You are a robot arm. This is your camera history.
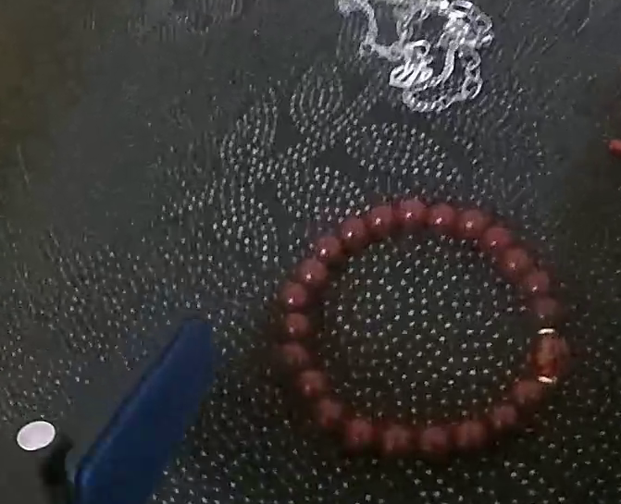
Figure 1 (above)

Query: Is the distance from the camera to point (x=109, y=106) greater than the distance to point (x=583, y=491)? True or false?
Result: True.
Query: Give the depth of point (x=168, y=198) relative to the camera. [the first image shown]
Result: 16.2 cm.
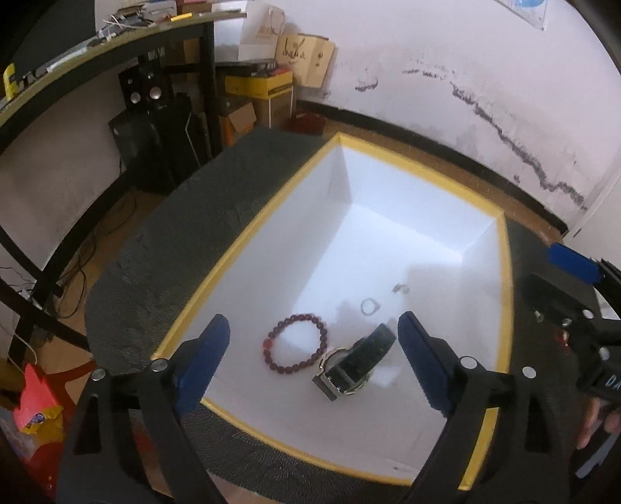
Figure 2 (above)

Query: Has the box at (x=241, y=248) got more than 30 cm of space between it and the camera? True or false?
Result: False.
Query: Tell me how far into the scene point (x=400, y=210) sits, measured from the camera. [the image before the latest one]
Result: 14.2 cm.
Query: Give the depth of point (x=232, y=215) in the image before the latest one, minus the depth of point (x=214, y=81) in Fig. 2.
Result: -45.3 cm.
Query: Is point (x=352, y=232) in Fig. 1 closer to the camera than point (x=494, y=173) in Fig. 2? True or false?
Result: True.
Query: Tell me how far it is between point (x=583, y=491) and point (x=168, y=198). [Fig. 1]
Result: 13.1 cm.
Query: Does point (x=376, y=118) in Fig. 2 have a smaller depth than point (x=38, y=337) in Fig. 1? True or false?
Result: False.
